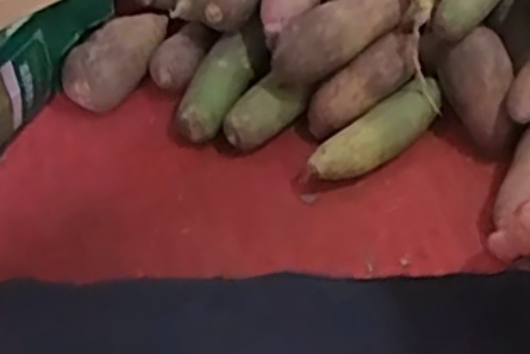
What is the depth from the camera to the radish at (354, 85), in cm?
82.0
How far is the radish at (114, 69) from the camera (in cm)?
86.8
